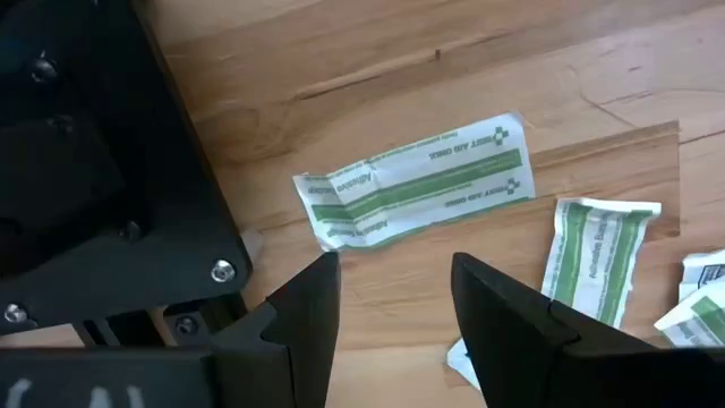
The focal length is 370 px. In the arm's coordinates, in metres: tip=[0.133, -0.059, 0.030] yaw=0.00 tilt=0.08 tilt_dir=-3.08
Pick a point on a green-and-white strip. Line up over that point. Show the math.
Green-and-white strip: at (414, 179)
Spot straight below the gripper: (398, 223)
Offset right in the image: about 0.005 m
Offset up in the image: about 0.018 m
Image right, in the arm's axes = (cos(yaw), sin(yaw)) = (cos(0.00), sin(0.00)) = (1.000, 0.000)
Image up, in the arm's axes = (-sin(yaw), cos(yaw)) = (0.000, 1.000)
Move = offset right * image right + offset up * image up = 0.005 * (1.000, 0.000) + 0.018 * (0.000, 1.000) = (0.005, 0.018) m
New position = tip + move = (0.133, -0.059) + (0.005, 0.018) = (0.138, -0.041) m
Length of the move = sqrt(0.005^2 + 0.018^2) = 0.019 m
Lined up before the move (within 0.02 m)? 0.019 < 0.02, so yes
